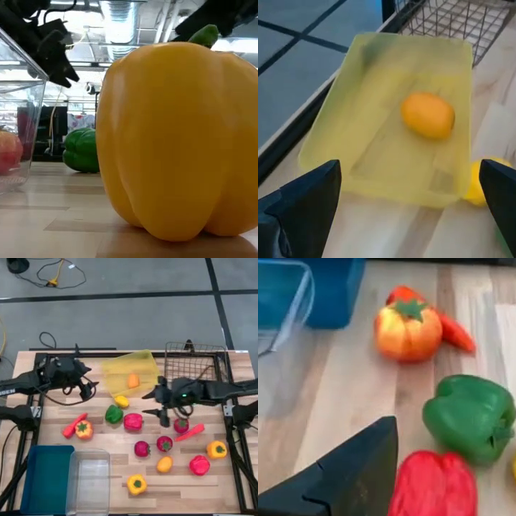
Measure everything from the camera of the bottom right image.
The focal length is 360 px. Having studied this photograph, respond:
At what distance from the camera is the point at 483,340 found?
46.1cm

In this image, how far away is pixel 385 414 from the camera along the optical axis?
39.3 cm

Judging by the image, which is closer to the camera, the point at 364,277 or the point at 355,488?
the point at 355,488

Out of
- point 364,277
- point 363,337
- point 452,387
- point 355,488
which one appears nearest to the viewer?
point 355,488

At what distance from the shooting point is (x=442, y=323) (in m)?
0.448

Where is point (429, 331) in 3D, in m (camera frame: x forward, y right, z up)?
(0.402, 0.049, 0.063)

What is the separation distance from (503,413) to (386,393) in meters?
0.148

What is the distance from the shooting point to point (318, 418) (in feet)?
1.300

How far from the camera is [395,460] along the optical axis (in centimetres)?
10.1

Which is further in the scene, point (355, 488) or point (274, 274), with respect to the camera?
point (274, 274)

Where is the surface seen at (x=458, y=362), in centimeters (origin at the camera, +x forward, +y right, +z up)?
(43.7, 9.0, 3.1)

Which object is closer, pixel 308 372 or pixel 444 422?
pixel 444 422

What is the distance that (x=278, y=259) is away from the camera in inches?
24.07

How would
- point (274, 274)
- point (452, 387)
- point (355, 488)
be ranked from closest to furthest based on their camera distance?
point (355, 488), point (452, 387), point (274, 274)

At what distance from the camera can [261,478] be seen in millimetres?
356

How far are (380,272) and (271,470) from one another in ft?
1.187

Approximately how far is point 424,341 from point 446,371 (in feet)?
0.167

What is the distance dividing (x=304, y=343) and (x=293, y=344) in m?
0.014

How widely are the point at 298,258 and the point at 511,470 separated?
480 millimetres

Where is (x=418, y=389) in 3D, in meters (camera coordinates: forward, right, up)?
(0.413, 0.037, -0.003)

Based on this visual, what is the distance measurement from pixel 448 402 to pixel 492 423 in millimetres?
43

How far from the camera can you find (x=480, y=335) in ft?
1.536

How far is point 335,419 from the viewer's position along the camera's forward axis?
0.393 m
